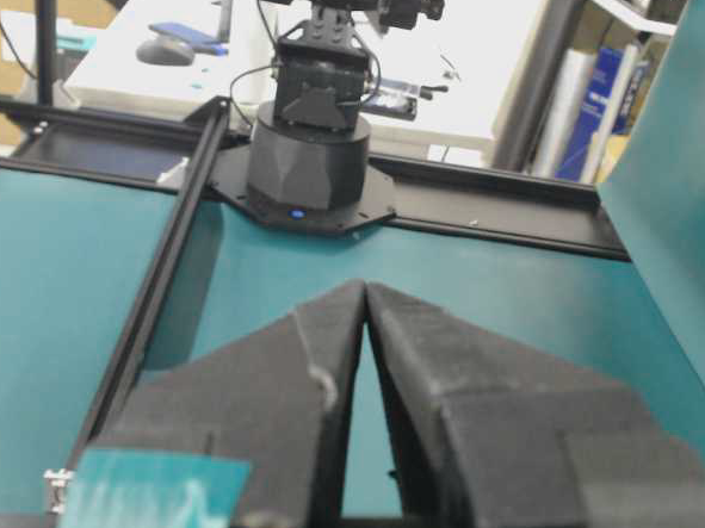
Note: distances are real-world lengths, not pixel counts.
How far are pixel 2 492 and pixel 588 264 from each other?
63.0cm

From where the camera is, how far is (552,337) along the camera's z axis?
28.05 inches

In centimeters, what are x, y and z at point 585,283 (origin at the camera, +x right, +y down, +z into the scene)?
(24.3, 2.0, 81.5)

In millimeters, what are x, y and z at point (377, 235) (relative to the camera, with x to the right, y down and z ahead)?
(27, -30, 823)

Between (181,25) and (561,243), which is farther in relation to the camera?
(181,25)

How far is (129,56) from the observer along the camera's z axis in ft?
3.98

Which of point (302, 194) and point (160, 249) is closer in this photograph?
point (160, 249)

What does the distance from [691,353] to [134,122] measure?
67.8 cm

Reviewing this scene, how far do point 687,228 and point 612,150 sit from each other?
162.7 cm

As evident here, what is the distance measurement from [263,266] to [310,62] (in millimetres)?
205

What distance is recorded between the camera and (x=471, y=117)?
1.30 m

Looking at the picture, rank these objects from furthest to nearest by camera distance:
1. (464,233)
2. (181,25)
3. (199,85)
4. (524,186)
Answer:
1. (181,25)
2. (199,85)
3. (524,186)
4. (464,233)

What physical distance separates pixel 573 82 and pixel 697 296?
1586 mm

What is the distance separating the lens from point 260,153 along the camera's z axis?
0.82 meters

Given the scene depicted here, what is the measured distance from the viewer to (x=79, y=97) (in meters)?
1.08

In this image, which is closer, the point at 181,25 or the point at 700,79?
the point at 700,79

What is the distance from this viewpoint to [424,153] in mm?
1227

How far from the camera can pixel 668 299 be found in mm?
793

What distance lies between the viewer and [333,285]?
0.72 metres

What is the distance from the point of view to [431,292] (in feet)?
2.44

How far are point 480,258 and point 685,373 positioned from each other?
22.9cm

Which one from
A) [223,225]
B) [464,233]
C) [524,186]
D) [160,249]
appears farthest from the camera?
[524,186]

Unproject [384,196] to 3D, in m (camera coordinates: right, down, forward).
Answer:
(0.037, -0.078, 0.886)
